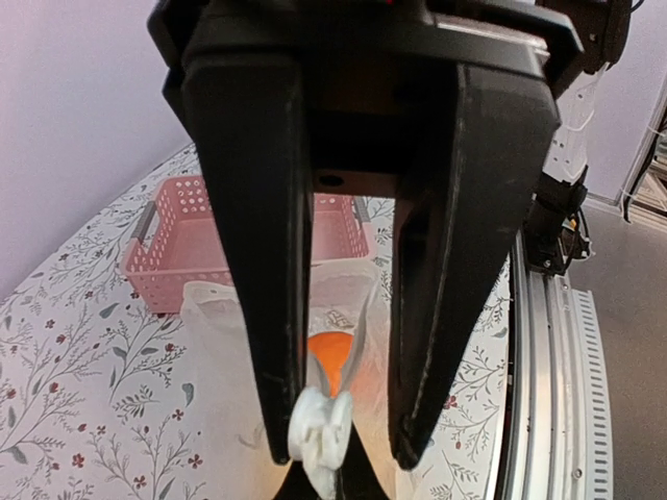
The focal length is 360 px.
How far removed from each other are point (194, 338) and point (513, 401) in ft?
1.214

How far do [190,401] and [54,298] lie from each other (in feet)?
0.957

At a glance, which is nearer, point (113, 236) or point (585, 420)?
point (585, 420)

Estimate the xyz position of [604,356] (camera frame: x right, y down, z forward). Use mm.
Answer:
(360, 146, 354)

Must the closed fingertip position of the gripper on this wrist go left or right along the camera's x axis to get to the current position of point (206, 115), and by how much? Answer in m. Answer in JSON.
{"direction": "left", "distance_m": 0.021}

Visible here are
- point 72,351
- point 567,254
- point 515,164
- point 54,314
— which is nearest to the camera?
point 515,164

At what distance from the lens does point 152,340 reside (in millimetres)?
381

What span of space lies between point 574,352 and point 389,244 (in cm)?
30.4

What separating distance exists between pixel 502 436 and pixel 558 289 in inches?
9.88

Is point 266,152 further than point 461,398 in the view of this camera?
No

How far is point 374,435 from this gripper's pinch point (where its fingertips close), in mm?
250

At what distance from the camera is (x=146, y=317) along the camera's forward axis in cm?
40.6

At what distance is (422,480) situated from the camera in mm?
271

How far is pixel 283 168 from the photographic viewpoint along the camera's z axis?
0.179ft

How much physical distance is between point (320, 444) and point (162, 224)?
18.77 inches

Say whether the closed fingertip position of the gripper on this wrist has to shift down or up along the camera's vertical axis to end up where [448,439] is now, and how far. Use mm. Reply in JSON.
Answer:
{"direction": "down", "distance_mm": 139}

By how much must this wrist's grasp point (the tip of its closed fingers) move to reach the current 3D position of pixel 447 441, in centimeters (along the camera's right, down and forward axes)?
(11.5, 14.0, 20.6)

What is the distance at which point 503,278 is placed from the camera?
46.5 centimetres

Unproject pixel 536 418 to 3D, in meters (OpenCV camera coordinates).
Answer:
(0.221, 0.186, 0.307)

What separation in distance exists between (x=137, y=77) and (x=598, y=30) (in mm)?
751

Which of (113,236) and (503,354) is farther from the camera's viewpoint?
(113,236)

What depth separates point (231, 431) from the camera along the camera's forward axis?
12.07 inches

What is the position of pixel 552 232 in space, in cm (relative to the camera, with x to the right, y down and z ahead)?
(35.8, -2.0, 49.6)

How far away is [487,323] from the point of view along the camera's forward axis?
16.02 inches

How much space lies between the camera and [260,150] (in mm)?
54

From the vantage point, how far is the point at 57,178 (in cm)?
48.4

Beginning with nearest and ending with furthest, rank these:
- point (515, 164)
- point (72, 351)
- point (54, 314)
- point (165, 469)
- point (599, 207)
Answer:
point (515, 164) → point (165, 469) → point (72, 351) → point (54, 314) → point (599, 207)
